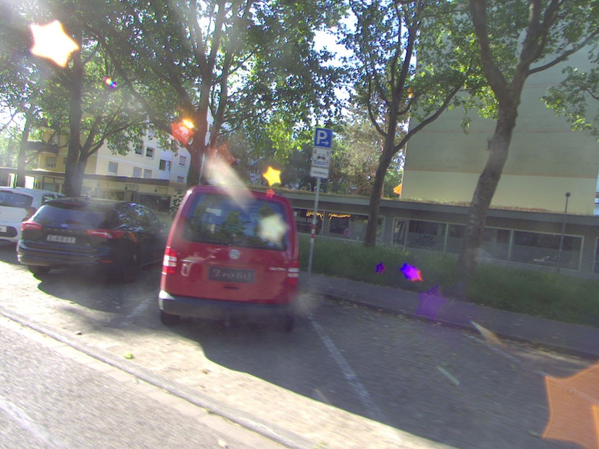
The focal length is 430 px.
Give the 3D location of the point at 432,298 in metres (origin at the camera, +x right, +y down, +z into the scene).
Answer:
(3.06, 1.64, 9.70)

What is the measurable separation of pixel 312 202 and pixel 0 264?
24230 mm

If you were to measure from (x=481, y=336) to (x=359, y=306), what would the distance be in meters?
2.27

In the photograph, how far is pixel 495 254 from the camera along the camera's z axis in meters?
25.9

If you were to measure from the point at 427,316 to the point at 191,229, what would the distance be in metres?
4.34

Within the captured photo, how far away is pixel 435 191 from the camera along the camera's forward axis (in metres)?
30.0

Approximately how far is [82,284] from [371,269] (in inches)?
280

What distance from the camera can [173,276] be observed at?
5.05m

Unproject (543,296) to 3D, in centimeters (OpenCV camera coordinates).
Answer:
(598, 169, 1019)

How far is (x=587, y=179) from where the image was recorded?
25.1 metres

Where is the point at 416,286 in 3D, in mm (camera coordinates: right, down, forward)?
(2868, 1456, 10321)

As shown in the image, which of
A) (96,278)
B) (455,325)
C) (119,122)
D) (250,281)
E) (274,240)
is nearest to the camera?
(250,281)

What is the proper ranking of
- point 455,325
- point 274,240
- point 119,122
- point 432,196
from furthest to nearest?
point 119,122 > point 432,196 > point 455,325 > point 274,240

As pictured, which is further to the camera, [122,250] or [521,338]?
[122,250]

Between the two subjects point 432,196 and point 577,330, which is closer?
point 577,330

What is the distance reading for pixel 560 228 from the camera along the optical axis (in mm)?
24035

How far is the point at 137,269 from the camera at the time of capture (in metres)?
8.46

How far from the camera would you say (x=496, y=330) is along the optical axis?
6.99 meters

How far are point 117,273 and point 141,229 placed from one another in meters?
1.41

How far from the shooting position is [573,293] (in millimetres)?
11637

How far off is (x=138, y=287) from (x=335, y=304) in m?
3.73

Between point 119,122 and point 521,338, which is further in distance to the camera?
point 119,122

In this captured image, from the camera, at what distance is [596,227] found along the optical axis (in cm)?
2194
